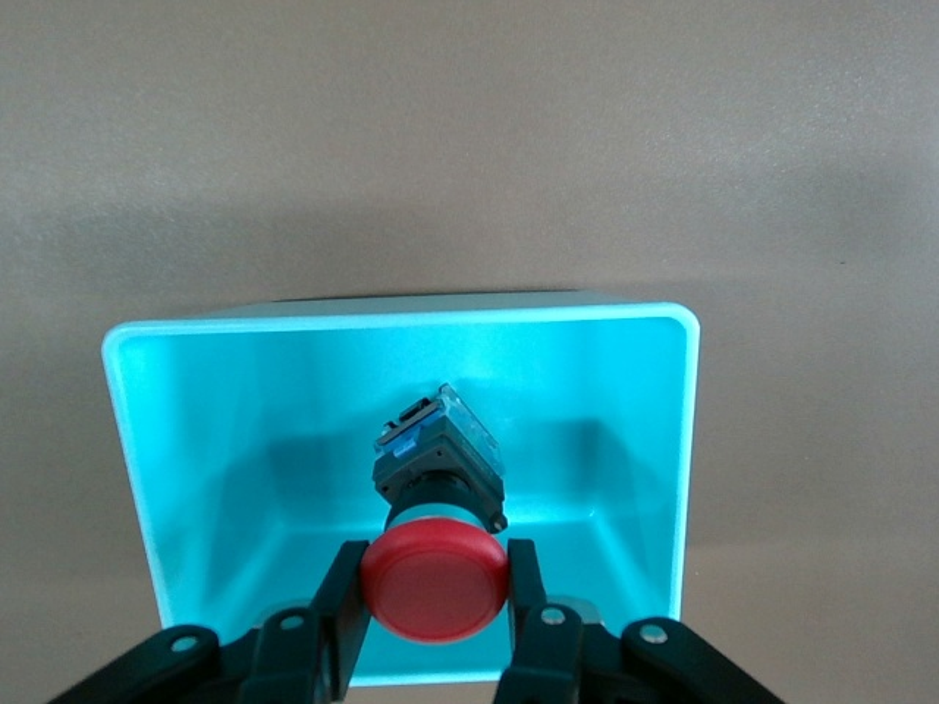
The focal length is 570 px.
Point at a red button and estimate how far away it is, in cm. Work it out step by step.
Location: (435, 575)
Endpoints: (361, 580), (506, 580)
Size in the image = 506 - 361 = 145 px
Actual size: about 3.5 cm
Distance from the camera = focal length * actual size / size in the image = 570 * 3.5 / 145 = 13.8 cm
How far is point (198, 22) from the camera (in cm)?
17.9
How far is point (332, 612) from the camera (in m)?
0.123
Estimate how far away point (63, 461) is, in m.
0.217
